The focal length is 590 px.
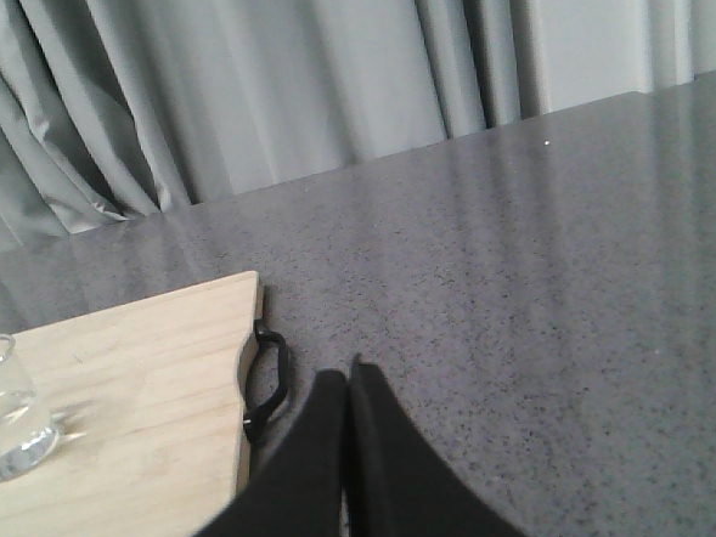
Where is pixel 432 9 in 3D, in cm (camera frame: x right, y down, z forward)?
(8.8, -30.7, 69.9)

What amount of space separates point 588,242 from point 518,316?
0.102 metres

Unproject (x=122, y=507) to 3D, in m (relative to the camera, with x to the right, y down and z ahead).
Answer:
(-0.104, 0.105, 0.267)

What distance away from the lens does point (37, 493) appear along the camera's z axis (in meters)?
0.292

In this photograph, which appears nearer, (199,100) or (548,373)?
(548,373)

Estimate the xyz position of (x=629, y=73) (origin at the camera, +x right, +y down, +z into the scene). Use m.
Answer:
(0.333, -0.240, 0.733)

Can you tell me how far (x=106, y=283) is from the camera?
58.5cm

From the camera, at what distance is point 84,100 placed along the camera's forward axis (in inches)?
27.33

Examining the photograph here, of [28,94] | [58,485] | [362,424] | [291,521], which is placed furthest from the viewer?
[28,94]

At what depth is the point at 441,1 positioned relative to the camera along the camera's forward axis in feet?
2.276

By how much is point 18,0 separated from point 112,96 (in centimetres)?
13.6

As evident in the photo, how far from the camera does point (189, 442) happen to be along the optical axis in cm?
29.8

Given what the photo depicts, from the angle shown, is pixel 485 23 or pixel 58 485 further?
pixel 485 23

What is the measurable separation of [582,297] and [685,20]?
508 millimetres

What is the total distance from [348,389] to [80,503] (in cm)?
23.0

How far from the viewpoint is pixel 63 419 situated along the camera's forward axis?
347 mm

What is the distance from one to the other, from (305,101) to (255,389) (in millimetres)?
471

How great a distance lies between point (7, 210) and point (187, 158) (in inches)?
9.17

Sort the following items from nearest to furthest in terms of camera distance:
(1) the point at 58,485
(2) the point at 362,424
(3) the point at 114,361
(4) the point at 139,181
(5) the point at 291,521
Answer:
(5) the point at 291,521
(2) the point at 362,424
(1) the point at 58,485
(3) the point at 114,361
(4) the point at 139,181

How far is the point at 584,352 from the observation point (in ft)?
1.033

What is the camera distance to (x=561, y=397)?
0.289 m

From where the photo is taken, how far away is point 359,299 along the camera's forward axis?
0.430 m

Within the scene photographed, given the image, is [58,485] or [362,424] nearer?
[362,424]
